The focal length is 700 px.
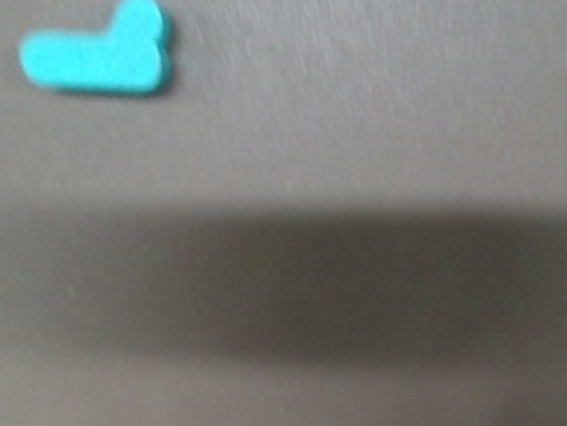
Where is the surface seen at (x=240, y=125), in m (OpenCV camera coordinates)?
(-0.008, -0.016, 0.137)

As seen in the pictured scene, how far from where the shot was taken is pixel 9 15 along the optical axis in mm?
138

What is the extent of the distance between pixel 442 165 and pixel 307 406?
5.6cm

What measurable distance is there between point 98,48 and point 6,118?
26 millimetres

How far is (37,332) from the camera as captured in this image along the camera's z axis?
0.478ft

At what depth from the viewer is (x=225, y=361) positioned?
0.470 feet

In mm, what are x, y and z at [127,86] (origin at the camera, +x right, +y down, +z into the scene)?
(-28, -23, 130)

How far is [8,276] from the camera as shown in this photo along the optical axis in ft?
0.475

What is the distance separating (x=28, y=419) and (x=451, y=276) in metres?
0.092

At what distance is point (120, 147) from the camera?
140 mm

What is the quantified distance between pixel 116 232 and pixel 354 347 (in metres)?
0.052

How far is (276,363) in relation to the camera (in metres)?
0.142

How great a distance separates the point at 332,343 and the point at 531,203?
0.158ft

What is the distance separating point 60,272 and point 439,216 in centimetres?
7.6

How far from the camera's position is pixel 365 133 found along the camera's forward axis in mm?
135

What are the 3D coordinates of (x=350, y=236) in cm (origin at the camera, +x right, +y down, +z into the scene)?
(1.3, 0.5, 13.8)

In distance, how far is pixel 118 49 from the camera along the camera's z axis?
0.129 m

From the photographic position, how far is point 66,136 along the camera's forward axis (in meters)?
0.140
